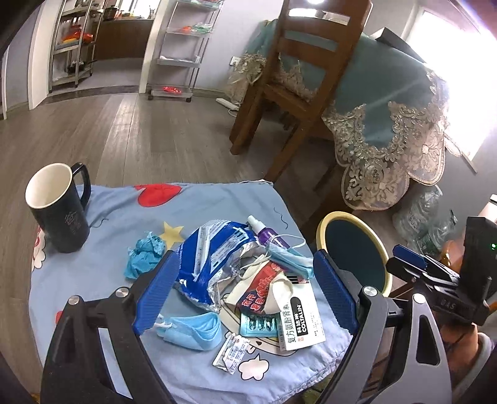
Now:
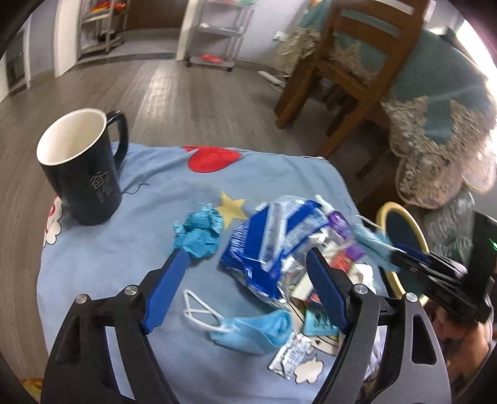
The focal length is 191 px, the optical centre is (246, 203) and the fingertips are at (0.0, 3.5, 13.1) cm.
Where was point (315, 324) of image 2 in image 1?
[251, 327]
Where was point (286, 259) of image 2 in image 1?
[216, 271]
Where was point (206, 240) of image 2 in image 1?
[149, 260]
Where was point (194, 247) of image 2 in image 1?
[140, 265]
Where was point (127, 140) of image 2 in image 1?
[90, 185]
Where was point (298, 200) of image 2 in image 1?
[222, 223]
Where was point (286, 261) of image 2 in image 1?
[216, 273]
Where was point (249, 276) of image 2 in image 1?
[185, 286]
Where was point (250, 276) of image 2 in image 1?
[185, 286]
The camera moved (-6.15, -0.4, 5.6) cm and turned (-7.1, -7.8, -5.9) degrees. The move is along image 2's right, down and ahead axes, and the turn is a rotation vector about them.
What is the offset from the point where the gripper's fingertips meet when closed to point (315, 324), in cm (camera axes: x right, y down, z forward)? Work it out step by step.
Match in image 1: (251, 327)
Lens distortion: too large to triangulate
Estimated depth ≈ 18.9 cm
Right of the camera ≈ 8.5 cm
Down from the camera ≈ 14.8 cm
From the fingertips = (right, down, depth) − fingertips = (8.5, 14.8, 18.9) − (0.0, 3.5, 13.1) = (8.5, 11.3, 5.8) cm
Between the fingers? no
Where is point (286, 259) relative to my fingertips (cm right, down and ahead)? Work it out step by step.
Match in image 1: (216, 271)
Lens distortion: too large to triangulate
Estimated depth ≈ 21.0 cm
Right of the camera ≈ 4.6 cm
Down from the camera ≈ 6.3 cm
From the fingertips = (right, down, depth) − fingertips = (4.6, 6.3, 21.0) − (0.0, 3.5, 13.1) = (4.6, 2.8, 7.9) cm
Between the fingers? no
